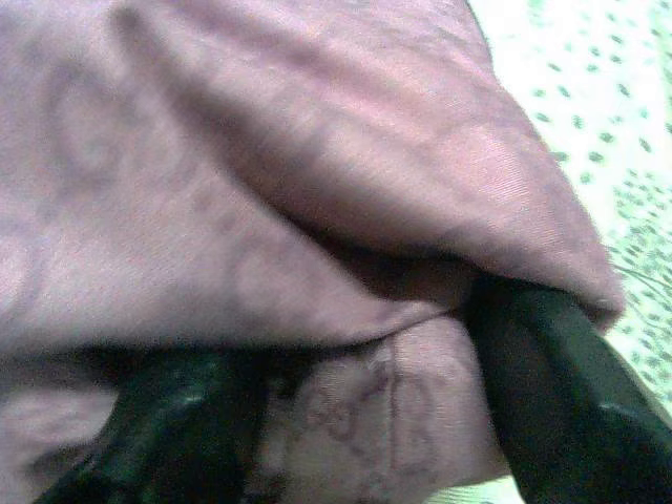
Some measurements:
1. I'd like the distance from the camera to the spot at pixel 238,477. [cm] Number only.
7.0
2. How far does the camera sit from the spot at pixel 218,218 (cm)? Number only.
5.7
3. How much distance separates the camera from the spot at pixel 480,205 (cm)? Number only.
6.4
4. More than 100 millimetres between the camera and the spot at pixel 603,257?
No
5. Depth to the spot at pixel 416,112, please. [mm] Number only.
71
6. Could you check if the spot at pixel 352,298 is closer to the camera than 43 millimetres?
No
